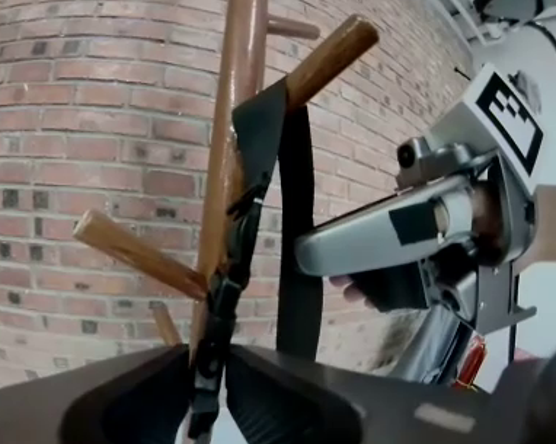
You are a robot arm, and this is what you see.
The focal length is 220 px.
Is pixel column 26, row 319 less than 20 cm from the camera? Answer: no
